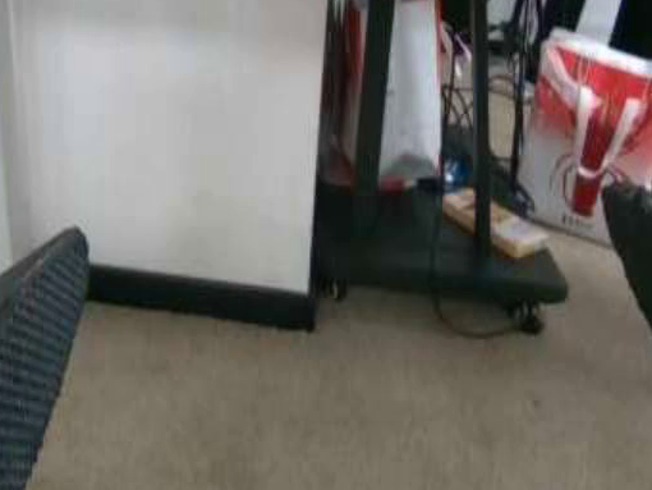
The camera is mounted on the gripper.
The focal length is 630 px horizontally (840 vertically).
Q: From the camera's point of view, is the red-and-white paper bag at column 602, row 133 more than 2 meters away? True or false?
A: False.
Q: Does the gap between the lens and the point at column 205, row 73 exceed 1.1 meters? True or false?
A: False.
Q: Of the point at column 111, row 331 and the point at column 602, row 136, is the latter farther from the camera? True or false?
A: True.
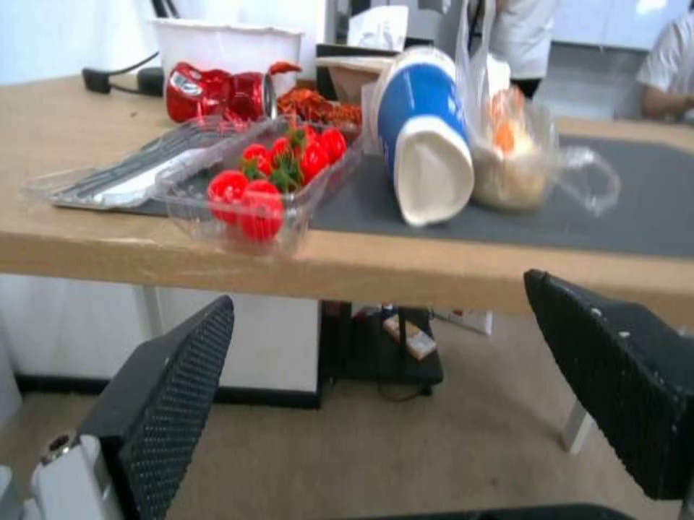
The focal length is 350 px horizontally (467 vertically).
Q: From the camera's point of view, is the point at column 77, row 362 more than 2 meters away? True or false?
A: False.
Q: Does the gap between the lens and the point at column 358, row 314 exceed 2 meters? True or false?
A: False.
Q: Of the point at column 104, row 38 and the point at column 314, row 256, is the latter farther from the camera? True or false?
A: False.
